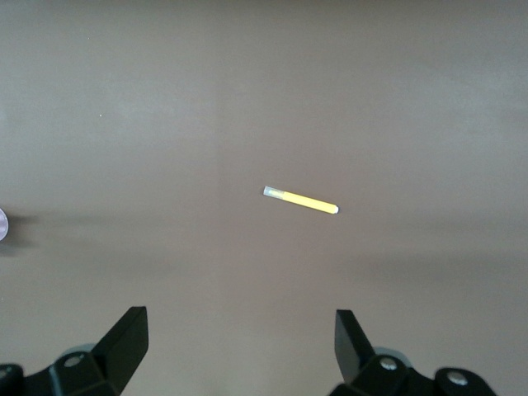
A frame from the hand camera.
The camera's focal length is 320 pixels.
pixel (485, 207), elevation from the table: 0.000 meters.
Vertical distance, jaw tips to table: 0.404 meters.
